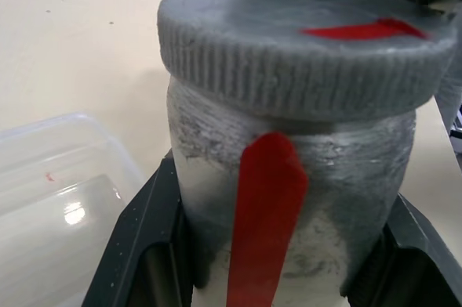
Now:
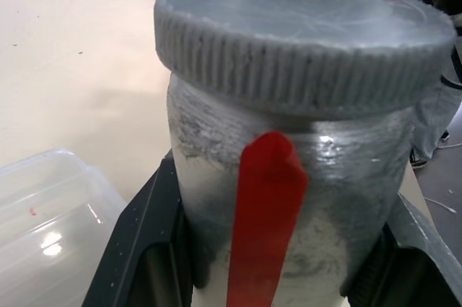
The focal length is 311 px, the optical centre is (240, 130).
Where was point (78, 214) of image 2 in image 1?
[96, 185]
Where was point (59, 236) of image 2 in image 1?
[75, 205]
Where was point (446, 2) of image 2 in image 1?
out of view
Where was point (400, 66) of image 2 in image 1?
on the gripper
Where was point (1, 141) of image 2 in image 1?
[25, 103]
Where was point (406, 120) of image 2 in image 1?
on the gripper
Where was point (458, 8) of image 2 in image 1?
out of view
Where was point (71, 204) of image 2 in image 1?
[90, 173]
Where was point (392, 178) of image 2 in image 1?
on the gripper
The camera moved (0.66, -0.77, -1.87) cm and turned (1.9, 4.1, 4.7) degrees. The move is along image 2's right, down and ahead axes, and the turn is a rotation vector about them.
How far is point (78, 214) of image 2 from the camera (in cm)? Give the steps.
Match in image 1: (96, 185)
Lens distortion: small
Corrected for the turn = (96, 185) rotated by (-1.9, -4.1, -4.7) degrees = (73, 211)
Disparity in x = 73 − 78 = -5 px, too small to triangulate
Depth by eye ≈ 20.4 cm
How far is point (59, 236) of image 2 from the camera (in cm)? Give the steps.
Match in image 1: (75, 205)
Lens distortion: small
Corrected for the turn = (75, 205) rotated by (-1.9, -4.1, -4.7) degrees = (51, 234)
Disparity in x = 51 − 59 = -8 px, too small to triangulate
Depth by eye ≈ 19.2 cm
